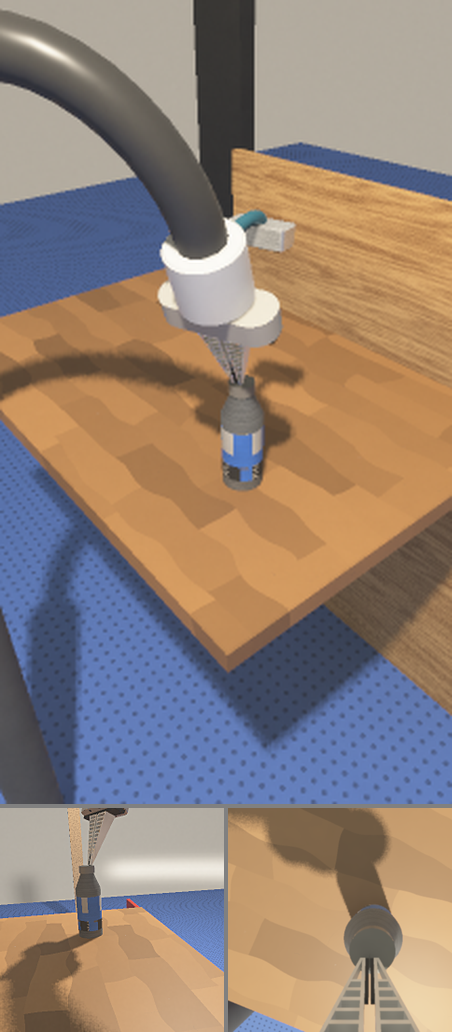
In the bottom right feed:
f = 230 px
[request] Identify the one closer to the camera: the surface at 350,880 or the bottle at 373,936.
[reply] the bottle at 373,936
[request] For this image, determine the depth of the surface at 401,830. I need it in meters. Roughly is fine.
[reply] 0.26 meters
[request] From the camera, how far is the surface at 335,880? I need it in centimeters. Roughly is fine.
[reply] 28 centimeters
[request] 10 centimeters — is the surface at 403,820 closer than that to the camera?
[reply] no
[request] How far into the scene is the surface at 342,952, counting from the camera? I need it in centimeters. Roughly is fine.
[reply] 29 centimeters
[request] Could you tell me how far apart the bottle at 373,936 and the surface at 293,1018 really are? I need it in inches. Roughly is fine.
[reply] 9 inches
